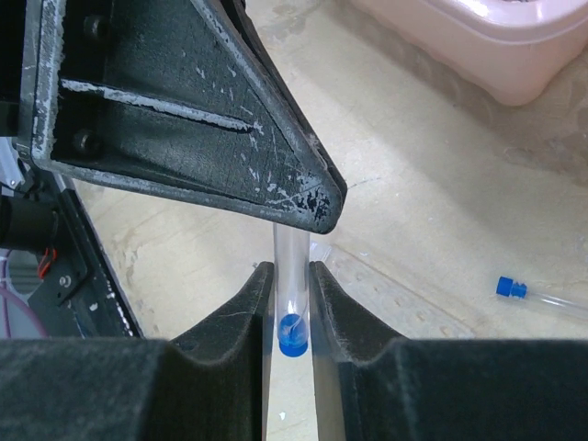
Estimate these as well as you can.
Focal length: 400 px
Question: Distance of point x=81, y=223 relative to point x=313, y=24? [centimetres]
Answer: 35.4 cm

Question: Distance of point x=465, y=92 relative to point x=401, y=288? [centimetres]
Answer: 16.0 cm

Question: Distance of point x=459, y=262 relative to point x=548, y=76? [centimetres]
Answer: 13.5 cm

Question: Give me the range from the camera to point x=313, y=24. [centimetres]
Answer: 38.2 cm

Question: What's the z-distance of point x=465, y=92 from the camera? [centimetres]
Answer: 30.9 cm

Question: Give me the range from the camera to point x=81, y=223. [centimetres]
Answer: 48.7 cm

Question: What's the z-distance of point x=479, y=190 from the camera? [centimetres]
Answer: 29.2 cm

